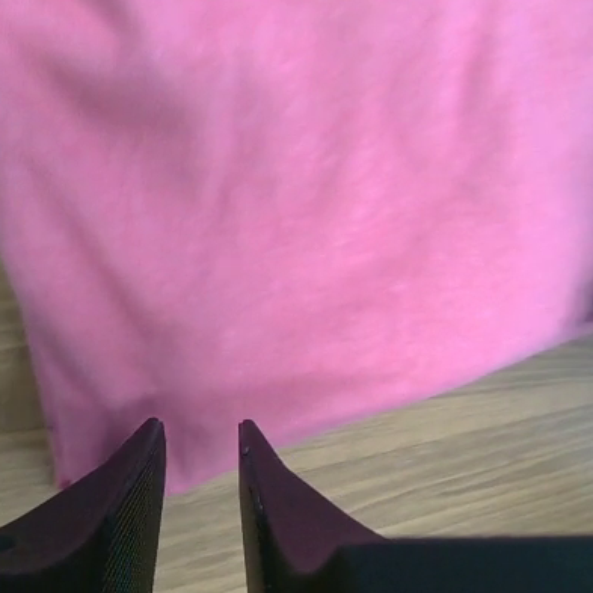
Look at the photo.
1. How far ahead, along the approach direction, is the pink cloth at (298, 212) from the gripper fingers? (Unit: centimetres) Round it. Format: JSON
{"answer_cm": 6}
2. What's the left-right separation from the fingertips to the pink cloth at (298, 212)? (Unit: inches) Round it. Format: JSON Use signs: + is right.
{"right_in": 1}
